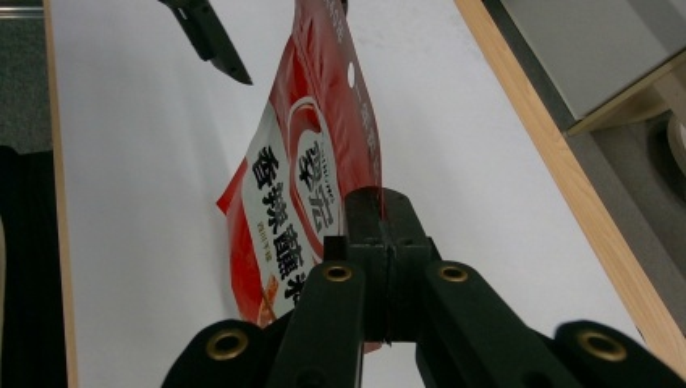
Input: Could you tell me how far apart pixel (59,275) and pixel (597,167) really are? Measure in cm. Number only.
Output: 167.9
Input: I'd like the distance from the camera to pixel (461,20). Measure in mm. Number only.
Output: 515
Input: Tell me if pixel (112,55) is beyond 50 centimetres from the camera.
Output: No
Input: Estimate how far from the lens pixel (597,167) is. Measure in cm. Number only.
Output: 139.2
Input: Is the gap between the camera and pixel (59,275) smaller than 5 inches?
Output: No
